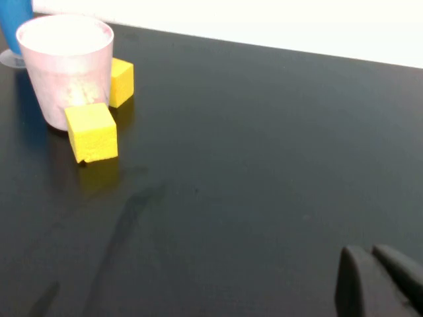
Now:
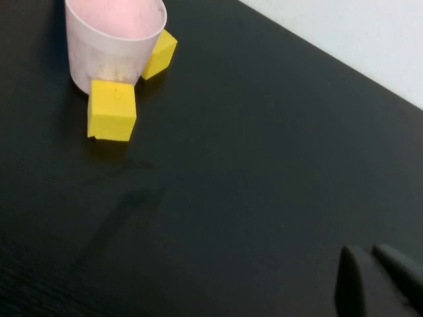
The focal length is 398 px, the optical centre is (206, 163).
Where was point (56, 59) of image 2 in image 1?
[28, 114]
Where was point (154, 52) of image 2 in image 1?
[114, 75]
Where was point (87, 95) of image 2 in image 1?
[66, 130]
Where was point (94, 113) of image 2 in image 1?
[75, 133]
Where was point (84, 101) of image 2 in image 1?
[65, 138]
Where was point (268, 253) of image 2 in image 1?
[290, 207]
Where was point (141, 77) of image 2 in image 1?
[111, 107]
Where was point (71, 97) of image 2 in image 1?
[51, 137]
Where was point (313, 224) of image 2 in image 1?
[323, 173]
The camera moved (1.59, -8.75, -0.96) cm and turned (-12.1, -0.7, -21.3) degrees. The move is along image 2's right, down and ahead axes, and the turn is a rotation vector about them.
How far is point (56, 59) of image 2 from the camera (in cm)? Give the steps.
Same point in image 1: (28, 114)
Lens distortion: small
With the camera's turn undone = (28, 114) rotated by (12.1, 0.7, 21.3) degrees = (70, -39)
Disparity in y = -39 - 59 = -98 px
Pixels from centre = -39 - 163 = -202 px
Depth = (focal length * move down - pixels from centre * move ahead) / disparity = (398 * (-8.75) - (-202) * (-0.96)) / (-98) = (-3482.5 - 193.92) / (-98) = -3676.42 / (-98) = 37.5 cm
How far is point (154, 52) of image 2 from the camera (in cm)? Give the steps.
Same point in image 1: (114, 75)
Lens distortion: small
With the camera's turn undone = (114, 75) rotated by (12.1, 0.7, 21.3) degrees = (169, -46)
Disparity in y = -46 - 52 = -98 px
Pixels from centre = -46 - 163 = -209 px
Depth = (focal length * move down - pixels from centre * move ahead) / disparity = (398 * (-8.75) - (-209) * (-0.96)) / (-98) = (-3482.5 - 200.64) / (-98) = -3683.14 / (-98) = 37.6 cm
